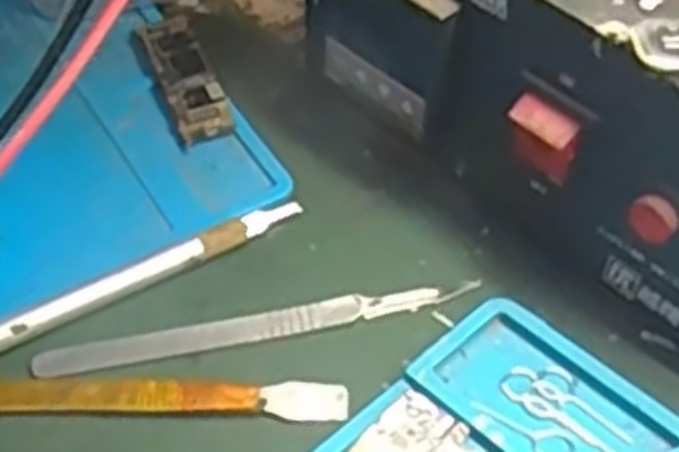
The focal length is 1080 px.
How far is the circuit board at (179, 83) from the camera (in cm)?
37.7
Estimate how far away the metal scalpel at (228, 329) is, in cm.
31.7
